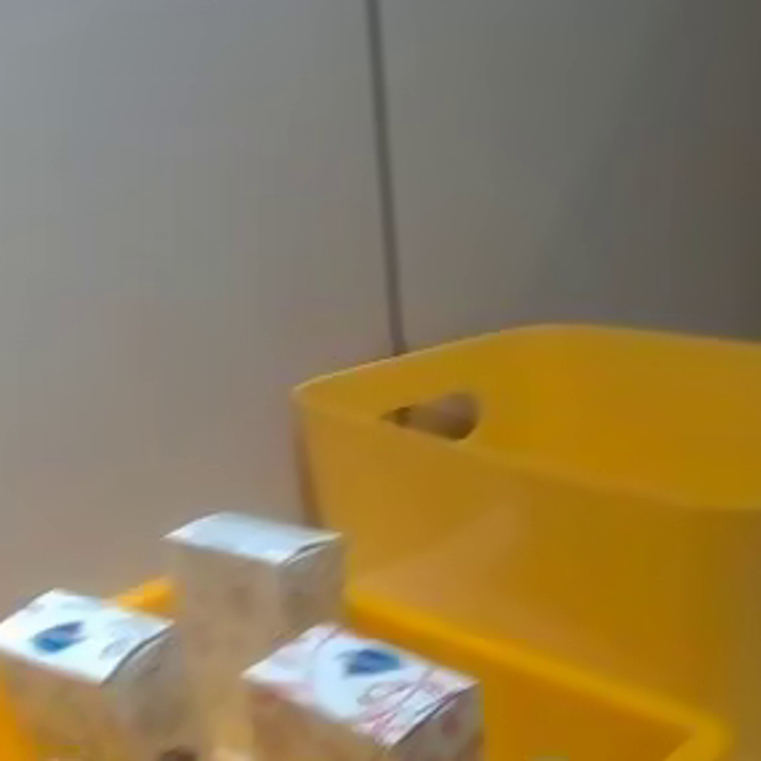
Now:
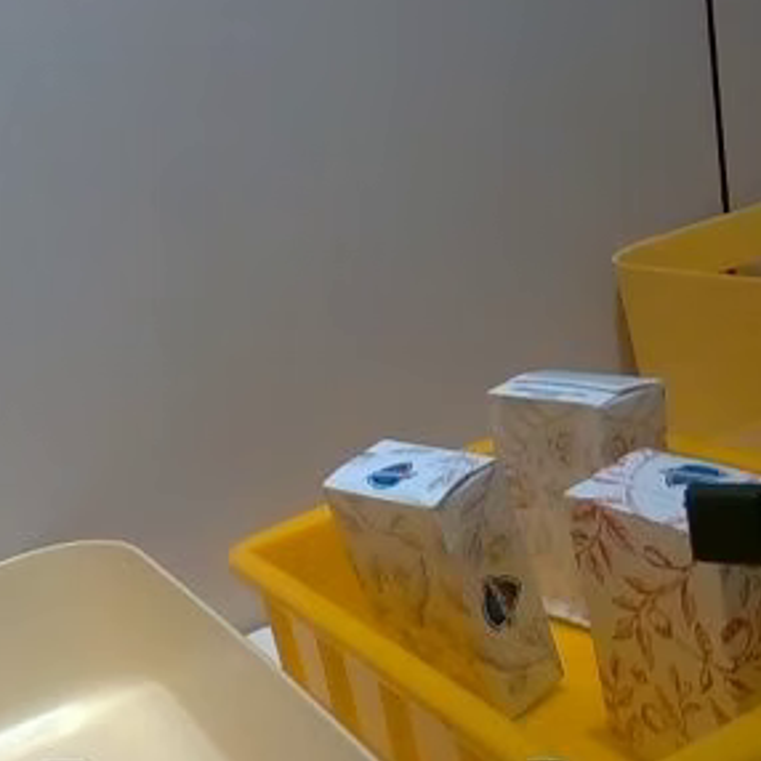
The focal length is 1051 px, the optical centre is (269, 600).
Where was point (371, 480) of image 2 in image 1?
[37, 640]
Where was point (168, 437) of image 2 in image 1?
out of view
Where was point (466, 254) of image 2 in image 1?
[149, 379]
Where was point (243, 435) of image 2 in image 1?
out of view
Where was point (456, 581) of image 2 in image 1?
[127, 757]
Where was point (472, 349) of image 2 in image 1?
[153, 476]
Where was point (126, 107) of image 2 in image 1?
out of view
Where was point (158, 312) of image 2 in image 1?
out of view
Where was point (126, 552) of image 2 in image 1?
out of view
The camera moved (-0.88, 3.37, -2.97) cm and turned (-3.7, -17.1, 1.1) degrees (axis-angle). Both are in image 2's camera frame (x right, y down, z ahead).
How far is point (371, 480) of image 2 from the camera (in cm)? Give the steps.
Match in image 1: (37, 640)
Lens distortion: small
Corrected for the turn = (37, 640) rotated by (3.7, 17.1, -1.1) degrees = (355, 573)
Disparity in y = 573 − 480 = 93 px
Pixels from centre = 573 − 600 = -27 px
Depth = (focal length × move down − pixels from centre × move ahead) / disparity = (1051 × 3.37 − (-27) × (-2.97)) / 93 = (3541.87 − 80.19) / 93 = 3461.68 / 93 = 37.2 cm
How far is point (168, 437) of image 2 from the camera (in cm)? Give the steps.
Match in image 1: out of view, so can't triangulate
Estimated depth ≈ 48.8 cm
